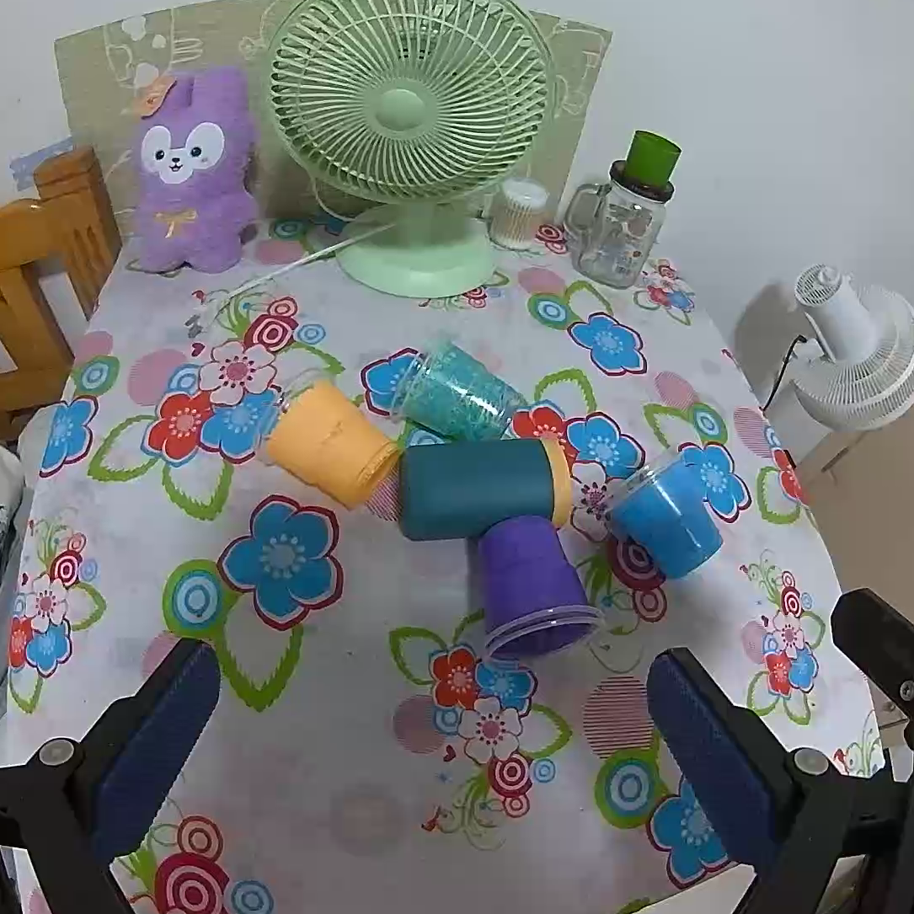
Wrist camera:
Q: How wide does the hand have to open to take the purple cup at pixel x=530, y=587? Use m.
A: Close to 0.060 m.
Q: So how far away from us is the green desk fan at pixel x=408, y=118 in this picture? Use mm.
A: Around 289 mm.
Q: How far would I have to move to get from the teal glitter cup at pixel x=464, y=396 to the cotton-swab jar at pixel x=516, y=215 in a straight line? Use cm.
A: 30.2 cm or so.
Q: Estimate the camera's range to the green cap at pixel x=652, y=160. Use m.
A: Estimated at 0.410 m.
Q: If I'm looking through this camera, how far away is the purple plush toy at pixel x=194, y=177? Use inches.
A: The depth is 15.5 in.
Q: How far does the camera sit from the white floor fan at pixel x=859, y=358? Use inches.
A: Roughly 23.6 in from the viewpoint.
